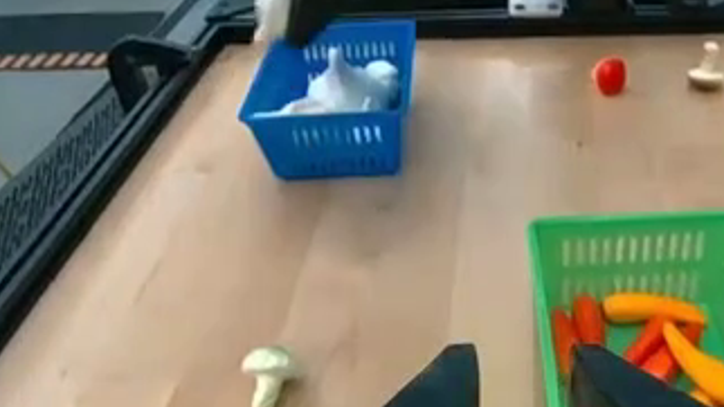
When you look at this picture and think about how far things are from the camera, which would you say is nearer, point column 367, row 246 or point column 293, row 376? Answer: Point column 293, row 376
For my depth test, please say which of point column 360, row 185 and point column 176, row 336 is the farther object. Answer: Point column 360, row 185
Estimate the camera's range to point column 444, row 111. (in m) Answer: ~0.593m
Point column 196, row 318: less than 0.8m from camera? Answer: Yep
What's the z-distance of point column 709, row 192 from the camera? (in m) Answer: ~0.463m
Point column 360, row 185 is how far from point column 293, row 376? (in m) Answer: ~0.178m
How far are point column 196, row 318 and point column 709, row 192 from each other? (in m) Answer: ~0.336m
